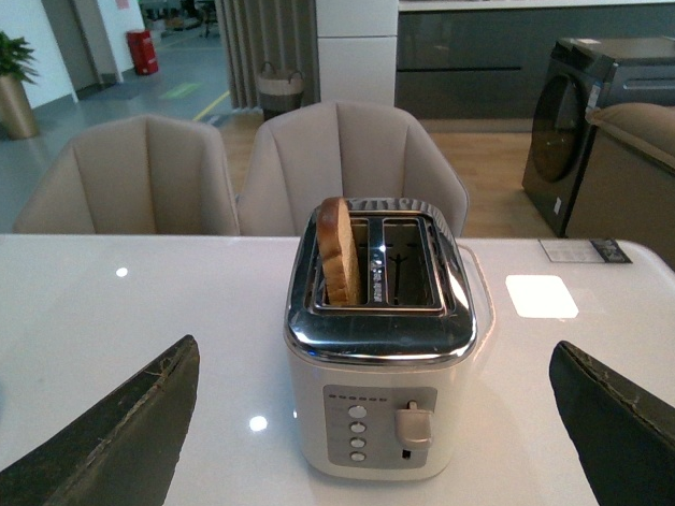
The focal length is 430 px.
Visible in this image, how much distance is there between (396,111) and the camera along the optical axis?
0.971 m

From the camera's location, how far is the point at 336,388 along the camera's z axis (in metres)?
0.317

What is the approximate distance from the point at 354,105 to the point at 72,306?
0.684 m

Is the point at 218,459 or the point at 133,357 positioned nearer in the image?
the point at 218,459

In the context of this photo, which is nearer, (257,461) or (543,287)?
(257,461)

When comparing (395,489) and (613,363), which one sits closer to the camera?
(395,489)

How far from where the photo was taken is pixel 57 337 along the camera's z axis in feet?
1.957

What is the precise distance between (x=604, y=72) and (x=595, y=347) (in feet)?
5.630

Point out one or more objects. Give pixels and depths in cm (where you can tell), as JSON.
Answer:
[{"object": "washing machine", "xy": [580, 115]}, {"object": "toaster", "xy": [382, 372], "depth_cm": 30.4}, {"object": "bread", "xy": [339, 253], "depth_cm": 36.0}]

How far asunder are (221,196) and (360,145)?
1.065 feet

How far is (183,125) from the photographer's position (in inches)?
35.74

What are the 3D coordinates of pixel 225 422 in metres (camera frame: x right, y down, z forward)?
(-0.125, 0.189, 0.471)

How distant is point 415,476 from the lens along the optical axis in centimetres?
37.9

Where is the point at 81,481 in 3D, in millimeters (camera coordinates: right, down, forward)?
(-37, 33, 60)

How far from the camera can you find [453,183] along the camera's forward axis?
3.019ft

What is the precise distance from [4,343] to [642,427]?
0.734m

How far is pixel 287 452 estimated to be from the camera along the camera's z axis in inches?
17.21

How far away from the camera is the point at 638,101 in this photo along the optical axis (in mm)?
1795
